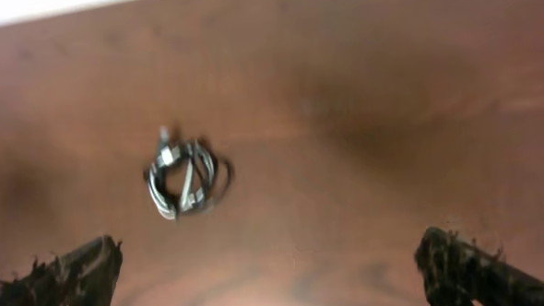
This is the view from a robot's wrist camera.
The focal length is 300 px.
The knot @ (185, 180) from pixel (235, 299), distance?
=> 179 mm
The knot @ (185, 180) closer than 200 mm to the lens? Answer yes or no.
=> no
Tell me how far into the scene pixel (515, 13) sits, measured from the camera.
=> 465 mm
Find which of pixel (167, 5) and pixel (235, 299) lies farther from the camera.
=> pixel (167, 5)
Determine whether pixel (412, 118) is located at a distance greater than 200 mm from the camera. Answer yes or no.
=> yes
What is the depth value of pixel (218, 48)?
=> 517 mm
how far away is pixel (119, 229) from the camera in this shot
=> 432 mm
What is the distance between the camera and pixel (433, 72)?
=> 450 mm
